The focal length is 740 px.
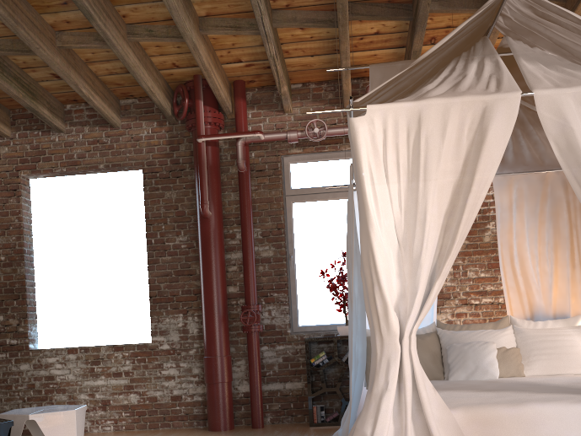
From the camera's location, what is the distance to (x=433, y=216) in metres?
3.83

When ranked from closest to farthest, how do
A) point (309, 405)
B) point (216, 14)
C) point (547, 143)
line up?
1. point (547, 143)
2. point (216, 14)
3. point (309, 405)

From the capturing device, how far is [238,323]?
737cm

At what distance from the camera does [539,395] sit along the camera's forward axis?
4.10 meters

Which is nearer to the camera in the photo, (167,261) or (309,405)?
(309,405)

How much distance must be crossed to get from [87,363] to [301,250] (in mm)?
2470

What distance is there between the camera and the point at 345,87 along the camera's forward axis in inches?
276

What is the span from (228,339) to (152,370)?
906 mm

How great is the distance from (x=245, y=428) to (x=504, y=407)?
12.1 feet

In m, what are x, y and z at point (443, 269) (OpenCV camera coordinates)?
(0.78, 0.26, 3.78)

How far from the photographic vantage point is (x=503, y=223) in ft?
19.7

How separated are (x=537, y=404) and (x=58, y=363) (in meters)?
5.21

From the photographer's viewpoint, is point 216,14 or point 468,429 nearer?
point 468,429

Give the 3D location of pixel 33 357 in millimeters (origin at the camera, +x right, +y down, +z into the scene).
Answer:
(-2644, 1424, 7525)

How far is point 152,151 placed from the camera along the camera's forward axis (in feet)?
25.2

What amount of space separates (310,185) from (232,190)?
0.79m

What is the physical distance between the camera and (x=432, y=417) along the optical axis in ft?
12.1

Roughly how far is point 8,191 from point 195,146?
6.80 ft

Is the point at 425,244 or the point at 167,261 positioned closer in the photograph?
the point at 425,244

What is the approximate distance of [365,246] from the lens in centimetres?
388

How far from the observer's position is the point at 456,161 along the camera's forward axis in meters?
3.89

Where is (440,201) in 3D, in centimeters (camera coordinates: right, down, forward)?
(77, -8, 385)

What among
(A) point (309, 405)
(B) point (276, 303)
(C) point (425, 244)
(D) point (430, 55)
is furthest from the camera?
(B) point (276, 303)
